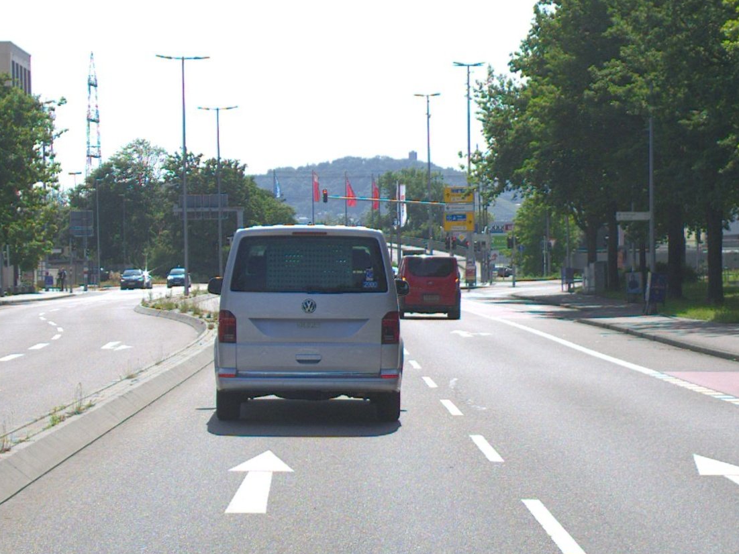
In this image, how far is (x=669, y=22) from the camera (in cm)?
6306

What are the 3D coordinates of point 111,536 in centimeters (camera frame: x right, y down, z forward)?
(-148, 148, 1317)

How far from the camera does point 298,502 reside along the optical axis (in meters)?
15.2

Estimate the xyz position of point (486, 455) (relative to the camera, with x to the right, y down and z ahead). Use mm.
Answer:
(997, 1504, 19477)

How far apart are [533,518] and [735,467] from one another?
14.3 ft

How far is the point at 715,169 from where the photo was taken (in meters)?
69.7

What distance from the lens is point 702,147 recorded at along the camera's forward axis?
72073mm

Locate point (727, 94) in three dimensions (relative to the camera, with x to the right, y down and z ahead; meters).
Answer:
(9.60, -4.86, 61.89)

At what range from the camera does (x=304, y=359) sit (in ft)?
70.8

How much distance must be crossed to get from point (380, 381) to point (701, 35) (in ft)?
138

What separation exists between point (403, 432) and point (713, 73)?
4150 centimetres

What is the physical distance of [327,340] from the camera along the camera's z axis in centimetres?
2176

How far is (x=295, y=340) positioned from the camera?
843 inches

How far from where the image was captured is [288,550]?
12.6 m

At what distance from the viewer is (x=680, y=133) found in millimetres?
72658
